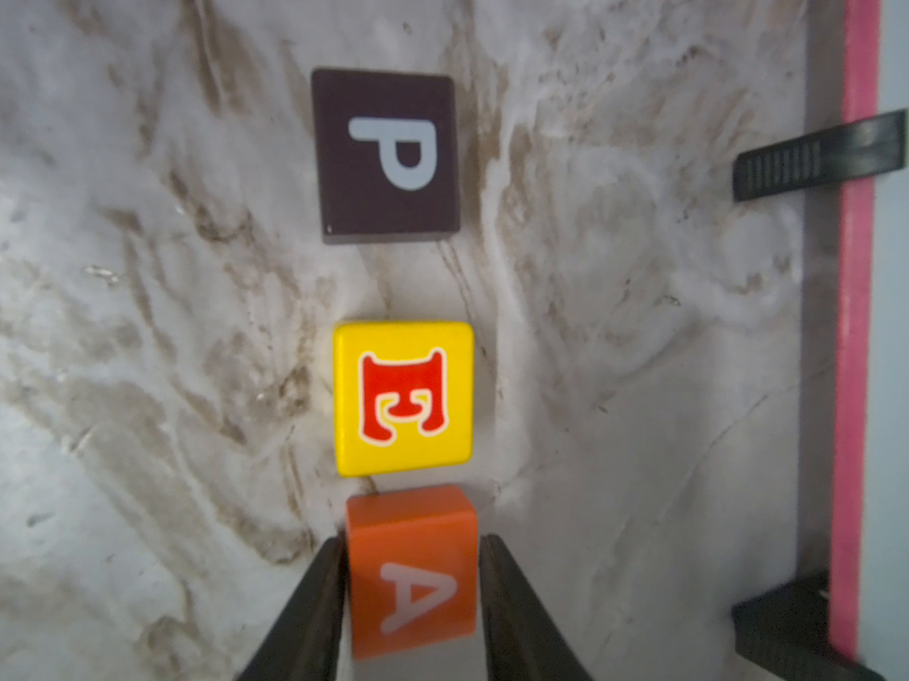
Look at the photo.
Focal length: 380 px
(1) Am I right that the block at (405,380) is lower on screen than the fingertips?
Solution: No.
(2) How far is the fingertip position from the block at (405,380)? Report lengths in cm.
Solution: About 4.6 cm.
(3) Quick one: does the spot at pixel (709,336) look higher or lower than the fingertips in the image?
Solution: Higher.
